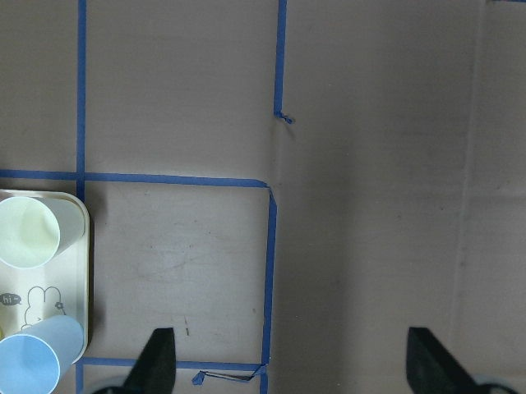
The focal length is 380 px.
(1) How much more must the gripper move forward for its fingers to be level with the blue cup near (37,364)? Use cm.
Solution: Looks like 27.8cm.
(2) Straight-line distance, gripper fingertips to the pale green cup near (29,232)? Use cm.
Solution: 41.8cm from the fingertips.
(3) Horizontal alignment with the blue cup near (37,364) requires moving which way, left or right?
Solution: I'd say left.
